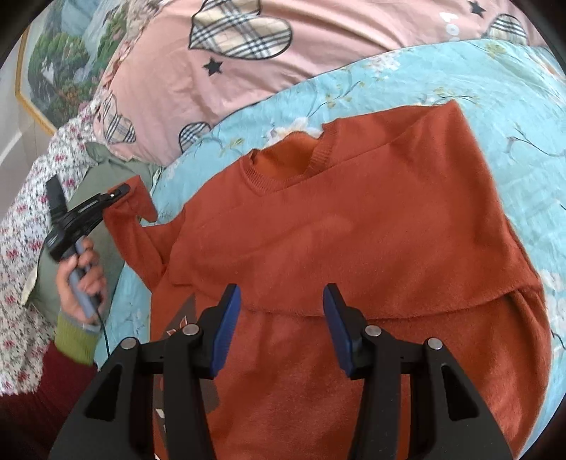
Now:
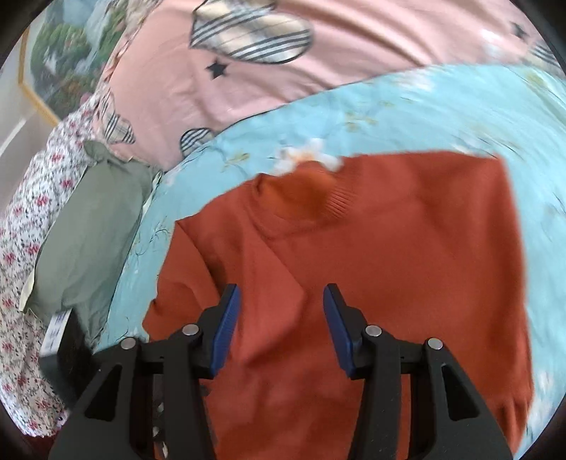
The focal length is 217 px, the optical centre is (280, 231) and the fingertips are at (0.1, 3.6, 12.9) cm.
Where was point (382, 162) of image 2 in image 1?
[355, 121]
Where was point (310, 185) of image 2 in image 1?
[296, 148]
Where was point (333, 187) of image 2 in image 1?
[315, 146]
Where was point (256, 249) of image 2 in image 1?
[251, 207]
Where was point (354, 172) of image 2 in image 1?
[332, 132]
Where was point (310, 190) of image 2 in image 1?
[296, 151]
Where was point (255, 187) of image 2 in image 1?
[250, 158]
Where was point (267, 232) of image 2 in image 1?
[260, 191]
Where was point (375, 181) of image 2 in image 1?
[350, 136]
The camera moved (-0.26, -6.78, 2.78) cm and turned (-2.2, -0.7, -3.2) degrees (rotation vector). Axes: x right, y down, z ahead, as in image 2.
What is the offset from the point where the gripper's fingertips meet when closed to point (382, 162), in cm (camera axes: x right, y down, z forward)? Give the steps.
In image 1: (355, 121)
Lens distortion: too large to triangulate
Depth ≈ 19.9 cm
Right of the camera ≈ 10.6 cm
Down from the camera ≈ -7.1 cm
Offset = (right, down, depth) − fingertips = (10.6, -7.1, 19.9) − (0.1, 3.6, 12.9) = (10.5, -10.7, 7.0) cm
Between the fingers? no
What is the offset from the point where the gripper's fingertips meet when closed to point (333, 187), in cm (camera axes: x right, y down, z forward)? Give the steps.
In image 1: (315, 146)
Lens distortion: too large to triangulate
Depth ≈ 22.0 cm
Right of the camera ≈ 5.6 cm
Down from the camera ≈ -4.6 cm
Offset = (right, down, depth) − fingertips = (5.6, -4.6, 22.0) − (0.1, 3.6, 12.9) = (5.5, -8.2, 9.1) cm
Between the fingers? no
